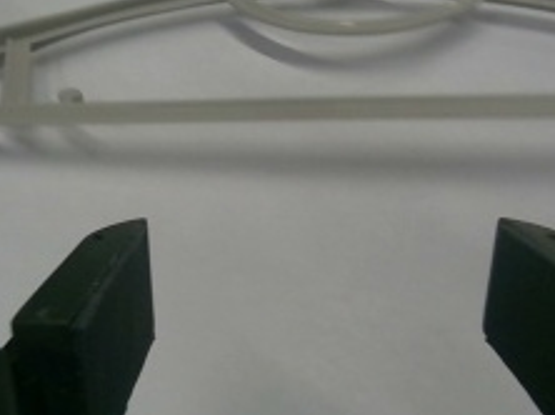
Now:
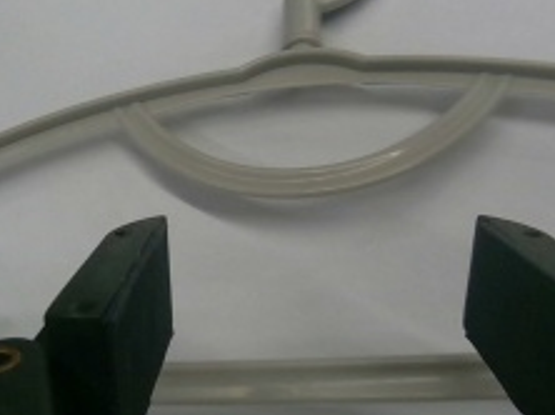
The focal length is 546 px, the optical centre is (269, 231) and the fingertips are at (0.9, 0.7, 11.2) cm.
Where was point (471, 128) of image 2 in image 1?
[463, 11]
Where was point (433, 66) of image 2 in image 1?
out of view
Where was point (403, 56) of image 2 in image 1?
out of view
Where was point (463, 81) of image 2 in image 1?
out of view
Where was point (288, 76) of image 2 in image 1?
out of view
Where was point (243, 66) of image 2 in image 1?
out of view
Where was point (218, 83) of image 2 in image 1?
out of view
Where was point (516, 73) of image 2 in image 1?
out of view
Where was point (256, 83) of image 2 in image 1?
out of view
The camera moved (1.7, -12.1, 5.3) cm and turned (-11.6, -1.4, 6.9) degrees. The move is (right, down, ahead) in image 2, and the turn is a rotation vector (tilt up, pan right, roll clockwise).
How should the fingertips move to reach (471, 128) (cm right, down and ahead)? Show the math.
In image 1: (463, 11)
Lens distortion: small
Corrected for the turn = (463, 11) rotated by (11.6, 1.4, -6.9) degrees = (463, -160)
Disparity in y = -160 - 128 = -288 px
Pixels from centre = -160 - 231 = -391 px
Depth = (focal length × move down - pixels from centre × move ahead) / disparity = (546 × (-12.1) - (-391) × 5.3) / (-288) = (-6606.6 - (-2072.3)) / (-288) = -4534.3 / (-288) = 15.7 cm
Right of the camera = (x - centre x) × depth / focal length = (471 - 269) × 15.7 / 546 = 5.8 cm
Down from the camera = (y - centre y) × depth / focal length = (128 - 231) × 15.7 / 546 = -3.0 cm
Offset = (right, down, depth) - fingertips = (5.8, -3.0, 15.7) - (0.9, 0.7, 11.2) = (4.9, -3.7, 4.5) cm
Between the fingers? no
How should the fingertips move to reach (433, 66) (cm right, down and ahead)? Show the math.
In image 1: out of view, so can't triangulate
Depth by eye ≈ 16.3 cm
Right of the camera = (x - centre x) × depth / focal length = (433 - 269) × 16.3 / 546 = 4.9 cm
Down from the camera = (y - centre y) × depth / focal length = (66 - 231) × 16.3 / 546 = -4.9 cm
Offset = (right, down, depth) - fingertips = (4.9, -4.9, 16.3) - (0.9, 0.7, 11.2) = (4.0, -5.6, 5.1) cm
Between the fingers? no
